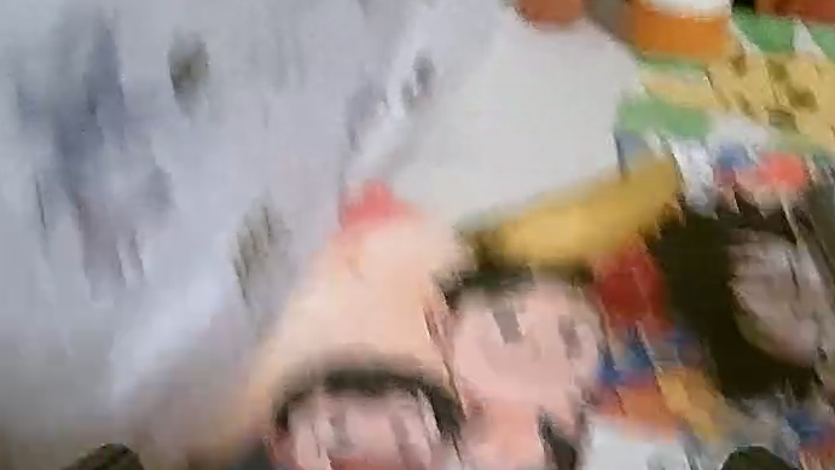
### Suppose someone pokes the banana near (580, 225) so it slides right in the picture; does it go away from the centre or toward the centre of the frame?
Away from the centre.

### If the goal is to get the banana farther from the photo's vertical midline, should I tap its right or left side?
Left.

